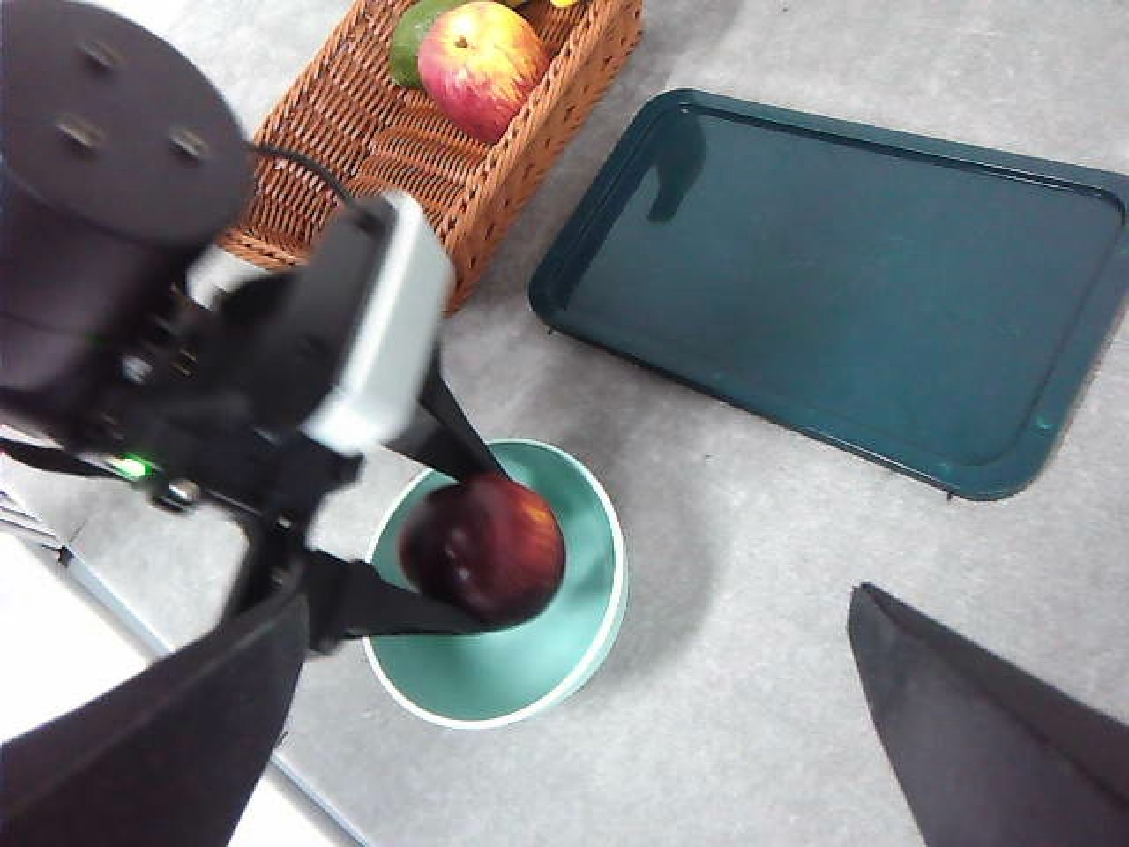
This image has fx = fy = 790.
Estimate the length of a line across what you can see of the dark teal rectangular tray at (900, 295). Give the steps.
Real span ≈ 26.7 cm
Opposite edges: (610, 162), (1094, 357)
Span in the image = √((1094 - 610)² + (357 - 162)²) = 522 px
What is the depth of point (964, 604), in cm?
31.0
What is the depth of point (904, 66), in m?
0.423
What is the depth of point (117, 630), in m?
0.464
